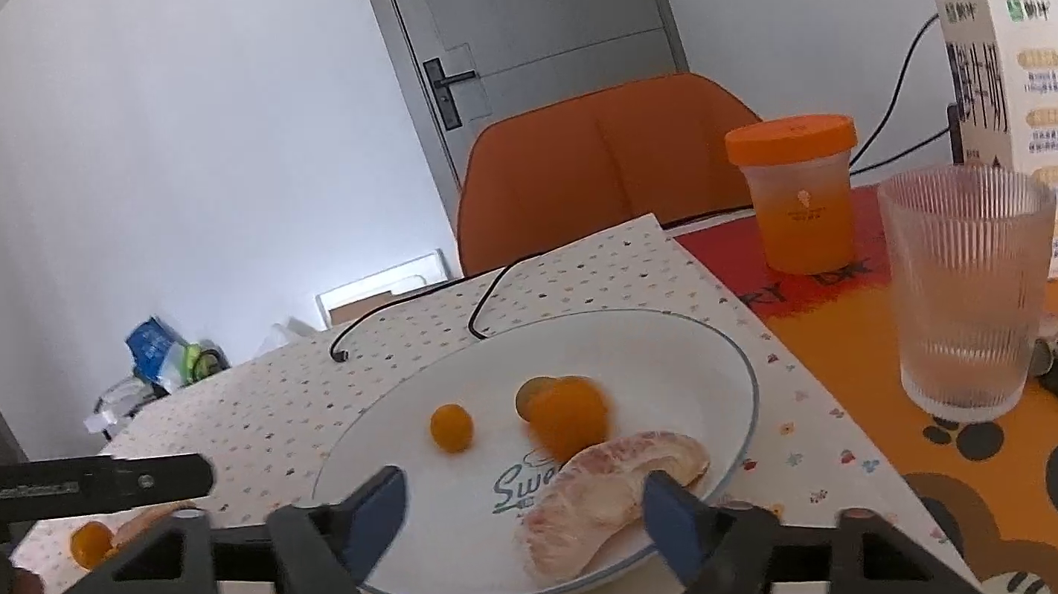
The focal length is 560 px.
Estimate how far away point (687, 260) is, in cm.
44.1
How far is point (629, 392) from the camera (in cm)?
28.3
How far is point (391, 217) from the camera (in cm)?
174.1
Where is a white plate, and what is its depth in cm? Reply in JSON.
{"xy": [654, 337], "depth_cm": 28.6}
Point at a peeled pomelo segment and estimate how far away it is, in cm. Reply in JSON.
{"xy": [610, 501], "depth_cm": 20.2}
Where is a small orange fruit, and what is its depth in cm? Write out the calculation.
Pixel: (452, 427)
Opposite edges: (451, 404), (451, 454)
Size in pixels = 454 − 404 = 50 px
True size ≈ 2.7 cm
Distance from the camera = focal length × true size ÷ size in pixels = 560 × 2.7 ÷ 50 = 30.2 cm
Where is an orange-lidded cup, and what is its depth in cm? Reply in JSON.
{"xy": [796, 189], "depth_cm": 33.9}
